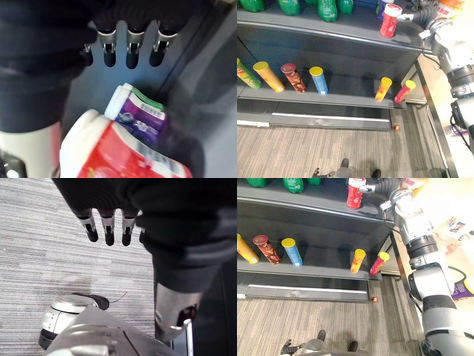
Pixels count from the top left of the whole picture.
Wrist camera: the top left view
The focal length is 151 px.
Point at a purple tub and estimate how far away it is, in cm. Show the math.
Pixel: (142, 118)
Endpoints: (111, 97), (163, 129)
Size in the image = sqrt((163 - 111)**2 + (129 - 97)**2) = 61 px
Actual size ~ 10.3 cm
Depth = focal length * actual size / size in the image = 151 * 10.3 / 61 = 25.5 cm
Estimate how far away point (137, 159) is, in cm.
13.5
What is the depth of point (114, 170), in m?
0.13
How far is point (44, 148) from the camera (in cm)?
7.2
